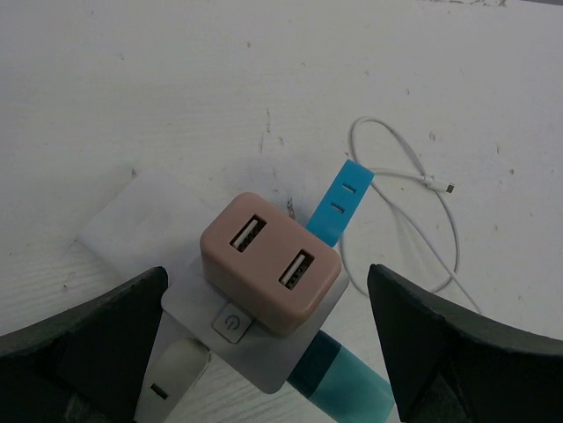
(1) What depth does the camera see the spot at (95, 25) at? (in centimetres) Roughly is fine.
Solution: approx. 21cm
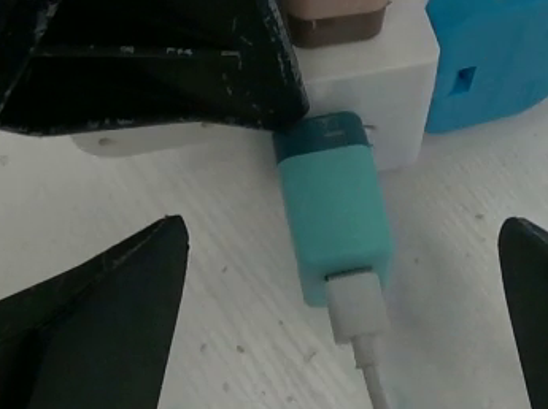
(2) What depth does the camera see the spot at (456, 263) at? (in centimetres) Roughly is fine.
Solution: approx. 25cm
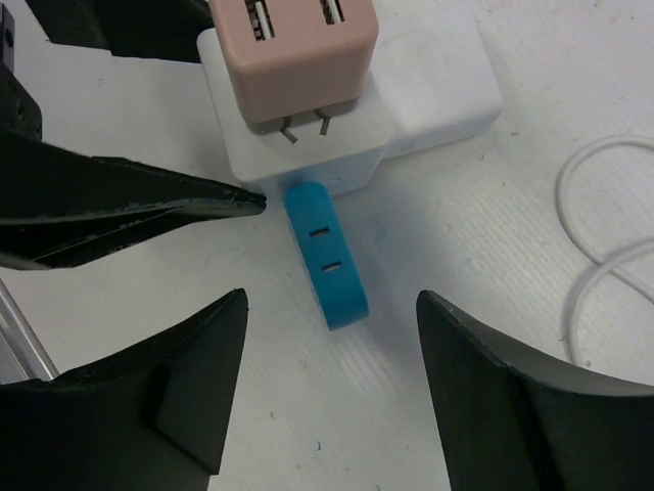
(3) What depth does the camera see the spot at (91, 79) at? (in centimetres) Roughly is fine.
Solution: approx. 25cm
